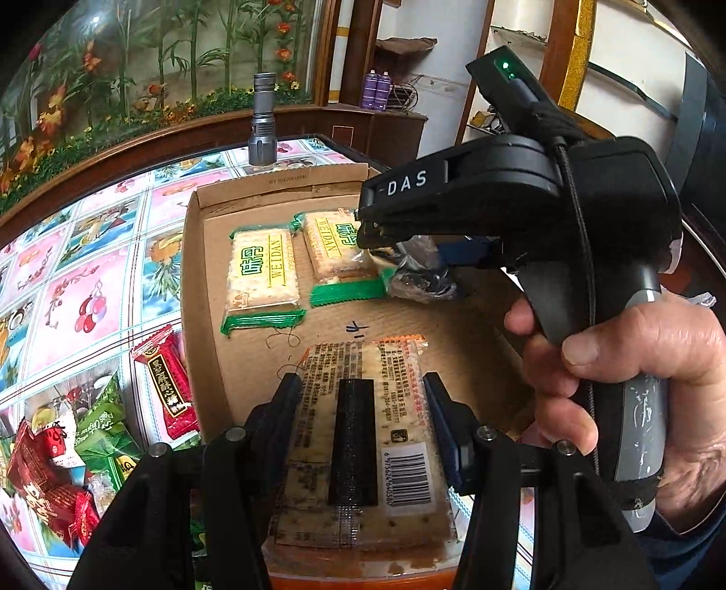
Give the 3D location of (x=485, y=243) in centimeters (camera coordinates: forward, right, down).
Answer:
(17.3, 8.4, -4.2)

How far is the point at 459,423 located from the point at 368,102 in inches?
58.71

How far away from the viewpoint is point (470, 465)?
0.218 feet

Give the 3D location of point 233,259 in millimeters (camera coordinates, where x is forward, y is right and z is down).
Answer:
(182, -91, -32)

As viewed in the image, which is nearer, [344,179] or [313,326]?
[313,326]

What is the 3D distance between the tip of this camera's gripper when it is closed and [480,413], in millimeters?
80

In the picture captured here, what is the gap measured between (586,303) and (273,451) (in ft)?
0.386

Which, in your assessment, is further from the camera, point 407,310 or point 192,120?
point 192,120

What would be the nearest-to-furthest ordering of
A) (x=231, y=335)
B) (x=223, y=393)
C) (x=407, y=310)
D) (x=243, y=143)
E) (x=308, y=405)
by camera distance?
1. (x=308, y=405)
2. (x=223, y=393)
3. (x=231, y=335)
4. (x=407, y=310)
5. (x=243, y=143)

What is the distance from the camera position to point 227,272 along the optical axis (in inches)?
7.97

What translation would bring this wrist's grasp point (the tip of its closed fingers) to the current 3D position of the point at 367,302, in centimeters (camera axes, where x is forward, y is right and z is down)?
(6.7, 0.4, -3.7)

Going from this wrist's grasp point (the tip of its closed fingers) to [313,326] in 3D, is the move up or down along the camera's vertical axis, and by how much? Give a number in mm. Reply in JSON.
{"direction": "up", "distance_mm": 21}

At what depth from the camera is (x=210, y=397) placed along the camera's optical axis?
0.380 feet

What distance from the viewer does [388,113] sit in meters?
1.160

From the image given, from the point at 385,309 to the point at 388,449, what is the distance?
0.394ft

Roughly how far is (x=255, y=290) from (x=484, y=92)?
16.9cm

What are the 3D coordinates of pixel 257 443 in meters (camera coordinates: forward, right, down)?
(0.072, -0.032, 0.042)

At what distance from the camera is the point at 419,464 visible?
0.078 metres

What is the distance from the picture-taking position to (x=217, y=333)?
0.163 m

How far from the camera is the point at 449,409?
8.9 centimetres

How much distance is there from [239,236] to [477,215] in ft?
0.581

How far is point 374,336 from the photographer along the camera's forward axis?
178 millimetres

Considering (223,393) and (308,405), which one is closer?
(308,405)

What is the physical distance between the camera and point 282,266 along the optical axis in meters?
0.182

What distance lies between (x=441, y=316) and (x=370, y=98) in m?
1.388

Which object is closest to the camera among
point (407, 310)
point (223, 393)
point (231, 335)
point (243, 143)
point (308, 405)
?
point (308, 405)

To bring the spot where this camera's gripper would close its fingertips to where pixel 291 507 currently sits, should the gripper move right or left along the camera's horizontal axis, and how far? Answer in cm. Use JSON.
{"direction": "left", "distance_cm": 2.1}
